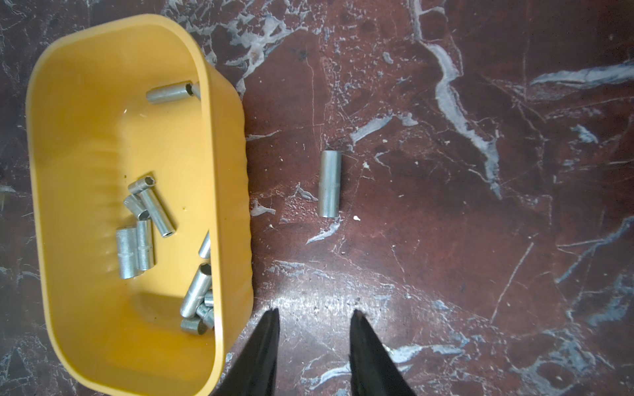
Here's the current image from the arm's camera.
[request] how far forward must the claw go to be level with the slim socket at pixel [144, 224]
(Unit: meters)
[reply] 0.119
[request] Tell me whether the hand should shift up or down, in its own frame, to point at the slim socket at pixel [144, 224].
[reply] down
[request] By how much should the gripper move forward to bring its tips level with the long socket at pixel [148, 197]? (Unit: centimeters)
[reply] 12.8
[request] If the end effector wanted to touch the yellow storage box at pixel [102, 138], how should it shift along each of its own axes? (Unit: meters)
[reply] 0.202 left, 0.038 up and 0.149 forward
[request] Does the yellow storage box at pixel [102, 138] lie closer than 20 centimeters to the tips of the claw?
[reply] nope
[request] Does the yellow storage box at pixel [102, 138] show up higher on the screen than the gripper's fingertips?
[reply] yep
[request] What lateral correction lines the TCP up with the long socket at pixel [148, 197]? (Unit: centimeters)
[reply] 16.0 left
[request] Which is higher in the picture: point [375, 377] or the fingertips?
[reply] the fingertips
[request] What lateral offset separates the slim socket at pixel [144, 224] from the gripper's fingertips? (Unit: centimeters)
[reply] 16.7 left
